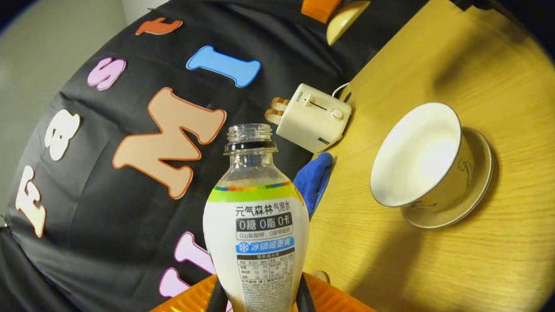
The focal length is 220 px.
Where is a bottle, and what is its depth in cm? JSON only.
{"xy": [255, 212], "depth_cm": 9.1}
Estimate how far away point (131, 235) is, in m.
0.60
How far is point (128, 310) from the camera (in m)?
0.54
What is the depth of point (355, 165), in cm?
37.0
